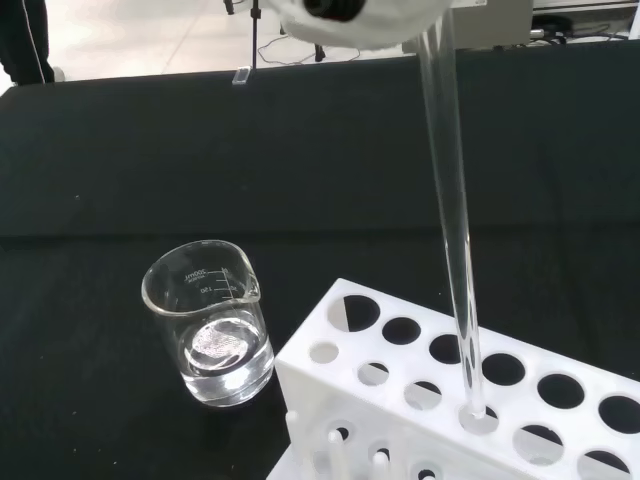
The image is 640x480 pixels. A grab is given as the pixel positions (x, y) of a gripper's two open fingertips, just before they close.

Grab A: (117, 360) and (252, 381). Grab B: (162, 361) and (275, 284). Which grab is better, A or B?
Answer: B

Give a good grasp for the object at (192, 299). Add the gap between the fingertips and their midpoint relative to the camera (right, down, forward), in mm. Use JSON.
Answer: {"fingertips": [[139, 333], [272, 283]], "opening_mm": 89, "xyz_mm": [-75, 43, 397]}

